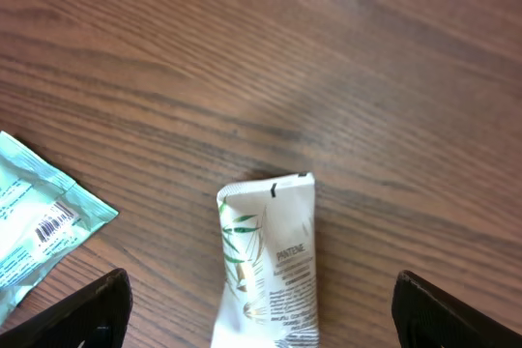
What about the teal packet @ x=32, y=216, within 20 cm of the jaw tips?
yep
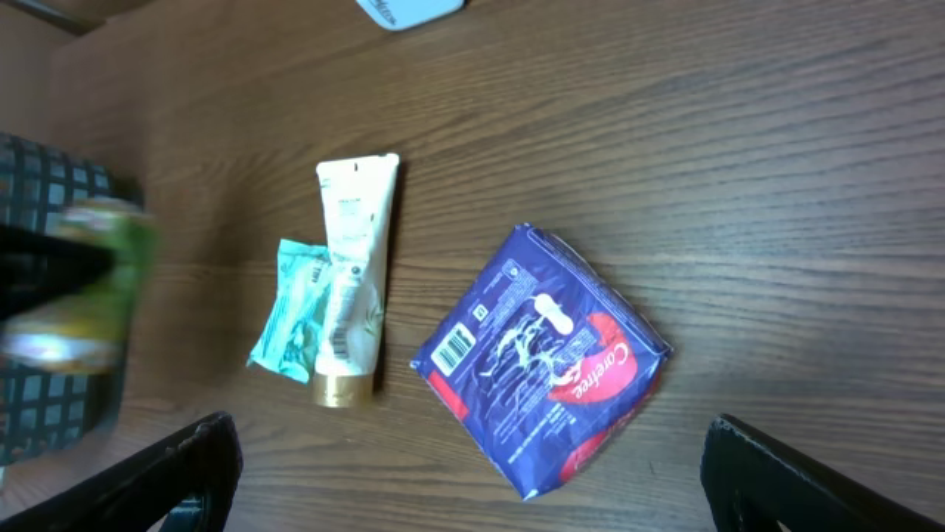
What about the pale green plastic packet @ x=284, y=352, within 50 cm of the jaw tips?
yep
